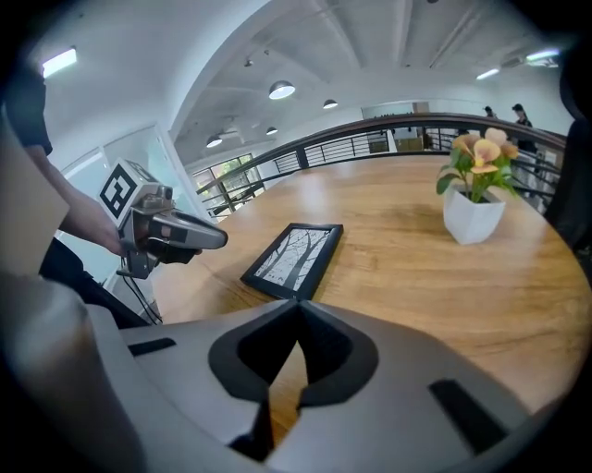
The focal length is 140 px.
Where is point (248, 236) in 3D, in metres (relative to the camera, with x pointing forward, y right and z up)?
(0.334, -0.122, -0.010)

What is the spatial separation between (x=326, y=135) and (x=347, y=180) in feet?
1.924

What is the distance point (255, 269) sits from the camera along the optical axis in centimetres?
21.2

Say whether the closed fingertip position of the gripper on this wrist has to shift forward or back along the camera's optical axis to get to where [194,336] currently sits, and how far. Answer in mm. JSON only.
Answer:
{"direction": "back", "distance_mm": 59}

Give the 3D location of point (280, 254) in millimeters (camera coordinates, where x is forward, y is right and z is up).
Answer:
(225, -27, -35)

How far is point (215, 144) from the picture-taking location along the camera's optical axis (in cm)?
363.0

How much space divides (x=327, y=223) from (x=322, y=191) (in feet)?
0.653

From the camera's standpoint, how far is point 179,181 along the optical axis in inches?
71.03

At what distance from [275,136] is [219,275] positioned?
6.727 metres

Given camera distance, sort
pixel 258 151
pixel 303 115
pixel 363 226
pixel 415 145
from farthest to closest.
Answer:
pixel 258 151, pixel 303 115, pixel 415 145, pixel 363 226

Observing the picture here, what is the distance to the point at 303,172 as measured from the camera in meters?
0.836

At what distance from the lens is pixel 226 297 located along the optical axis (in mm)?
188

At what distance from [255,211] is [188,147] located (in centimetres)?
475.7

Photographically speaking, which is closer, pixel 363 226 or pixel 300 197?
pixel 363 226

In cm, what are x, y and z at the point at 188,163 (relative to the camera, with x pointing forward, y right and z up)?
(340.7, -339.3, 217.8)

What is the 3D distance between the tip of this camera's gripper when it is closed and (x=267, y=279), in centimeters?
8.8

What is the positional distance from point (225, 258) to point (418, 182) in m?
0.533

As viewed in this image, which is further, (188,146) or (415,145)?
(415,145)

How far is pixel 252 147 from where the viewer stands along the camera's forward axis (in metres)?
4.924

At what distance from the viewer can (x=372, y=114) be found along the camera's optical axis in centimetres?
415.6

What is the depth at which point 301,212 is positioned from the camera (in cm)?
35.2

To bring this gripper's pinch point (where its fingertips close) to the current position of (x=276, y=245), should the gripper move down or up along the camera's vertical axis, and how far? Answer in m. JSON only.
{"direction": "up", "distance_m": 0.031}

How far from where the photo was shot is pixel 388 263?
15.5 centimetres

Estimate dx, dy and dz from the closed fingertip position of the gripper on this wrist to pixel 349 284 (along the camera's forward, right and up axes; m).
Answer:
(0.047, 0.068, -0.007)

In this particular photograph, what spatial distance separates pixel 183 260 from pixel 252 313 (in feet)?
0.633

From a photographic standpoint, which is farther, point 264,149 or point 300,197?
point 264,149

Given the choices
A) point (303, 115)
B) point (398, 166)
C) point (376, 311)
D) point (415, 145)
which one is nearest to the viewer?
point (376, 311)
